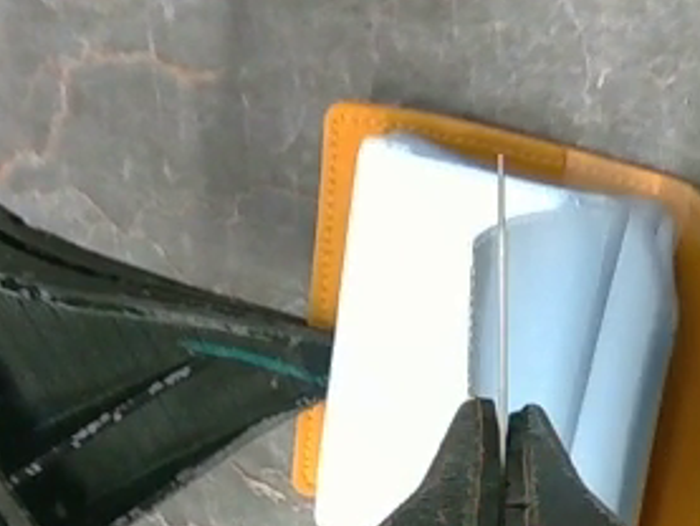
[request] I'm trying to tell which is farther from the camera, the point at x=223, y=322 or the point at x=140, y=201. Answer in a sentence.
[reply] Looking at the point at x=223, y=322 and the point at x=140, y=201, the one further back is the point at x=140, y=201.
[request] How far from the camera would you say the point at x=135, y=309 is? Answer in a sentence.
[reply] The scene depth at the point at x=135, y=309 is 225 mm.
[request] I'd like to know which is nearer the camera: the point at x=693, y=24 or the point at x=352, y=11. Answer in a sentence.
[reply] Looking at the point at x=693, y=24 and the point at x=352, y=11, the camera sits closer to the point at x=693, y=24.
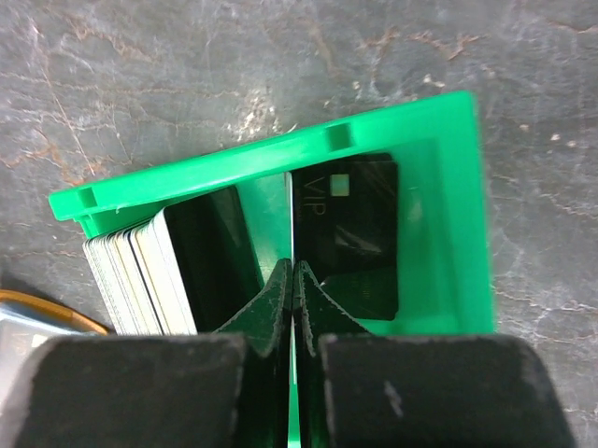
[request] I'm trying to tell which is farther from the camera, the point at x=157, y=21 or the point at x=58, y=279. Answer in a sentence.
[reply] Looking at the point at x=157, y=21 and the point at x=58, y=279, the one further back is the point at x=58, y=279.
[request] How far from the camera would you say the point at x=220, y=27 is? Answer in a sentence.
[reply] The scene depth at the point at x=220, y=27 is 175 mm.
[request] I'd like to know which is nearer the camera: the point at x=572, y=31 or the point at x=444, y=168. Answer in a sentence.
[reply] Looking at the point at x=572, y=31 and the point at x=444, y=168, the camera sits closer to the point at x=444, y=168.
